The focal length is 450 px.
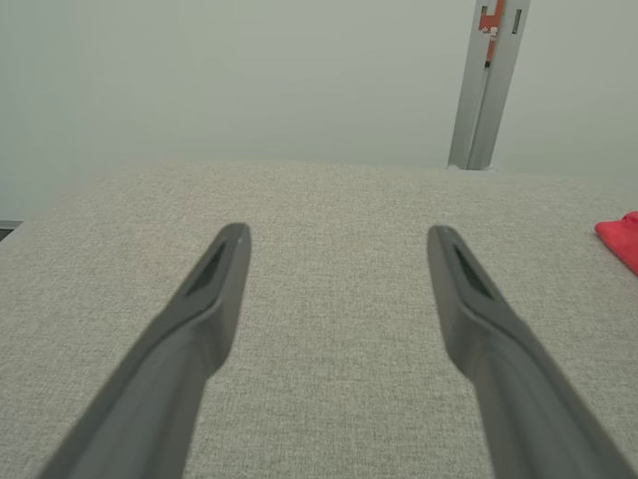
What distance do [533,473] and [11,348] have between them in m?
0.292

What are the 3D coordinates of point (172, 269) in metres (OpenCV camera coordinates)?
(-0.102, 0.021, 0.314)

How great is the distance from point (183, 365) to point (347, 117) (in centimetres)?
71.2

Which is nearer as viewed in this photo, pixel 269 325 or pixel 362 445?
pixel 362 445

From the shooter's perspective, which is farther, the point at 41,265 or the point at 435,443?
the point at 41,265

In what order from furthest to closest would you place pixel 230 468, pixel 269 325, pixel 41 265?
pixel 41 265, pixel 269 325, pixel 230 468

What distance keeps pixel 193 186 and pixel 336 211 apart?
144 millimetres

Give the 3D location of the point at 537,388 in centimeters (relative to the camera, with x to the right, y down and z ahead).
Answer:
(3.2, 2.2, 6.6)

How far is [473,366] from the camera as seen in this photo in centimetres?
8.0

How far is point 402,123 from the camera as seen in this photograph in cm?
74.6

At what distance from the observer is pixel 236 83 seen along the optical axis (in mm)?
722

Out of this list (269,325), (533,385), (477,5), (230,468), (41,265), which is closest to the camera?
(533,385)

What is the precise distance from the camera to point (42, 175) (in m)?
0.833

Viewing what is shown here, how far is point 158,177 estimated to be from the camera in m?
0.447

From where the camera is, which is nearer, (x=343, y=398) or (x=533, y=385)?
(x=533, y=385)

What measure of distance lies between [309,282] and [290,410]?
3.74 inches

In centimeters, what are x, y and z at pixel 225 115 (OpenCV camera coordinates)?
(-15.8, -21.2, 75.3)

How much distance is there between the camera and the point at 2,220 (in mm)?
893

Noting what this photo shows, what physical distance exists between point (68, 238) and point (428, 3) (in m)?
0.582

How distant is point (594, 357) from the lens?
25.0 cm

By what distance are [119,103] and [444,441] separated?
74.5 cm

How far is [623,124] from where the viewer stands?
725 millimetres

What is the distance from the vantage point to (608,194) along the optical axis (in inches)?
16.75
